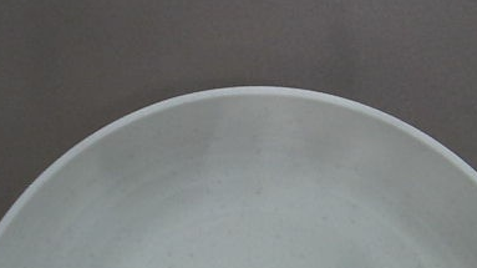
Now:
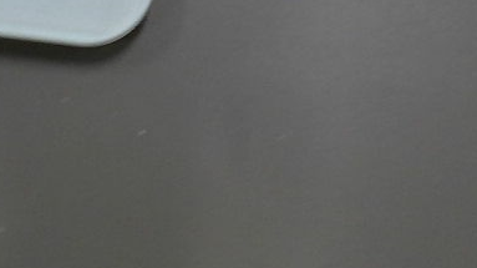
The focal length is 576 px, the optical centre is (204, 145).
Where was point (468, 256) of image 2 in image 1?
out of view
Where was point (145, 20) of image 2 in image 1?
out of view
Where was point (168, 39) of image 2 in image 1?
out of view
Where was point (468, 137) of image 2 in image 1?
out of view
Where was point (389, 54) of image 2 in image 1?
out of view
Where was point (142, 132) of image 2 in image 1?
out of view
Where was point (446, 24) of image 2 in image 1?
out of view
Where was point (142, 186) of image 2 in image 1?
out of view
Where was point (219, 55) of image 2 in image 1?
out of view
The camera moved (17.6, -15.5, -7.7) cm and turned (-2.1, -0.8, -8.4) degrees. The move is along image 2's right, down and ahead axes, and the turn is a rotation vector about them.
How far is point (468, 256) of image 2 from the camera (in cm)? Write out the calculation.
Same point in image 1: out of view, so can't triangulate
Depth by eye ≈ 30.0 cm
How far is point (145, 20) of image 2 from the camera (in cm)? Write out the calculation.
Same point in image 1: out of view, so can't triangulate
Depth by eye ≈ 31.8 cm
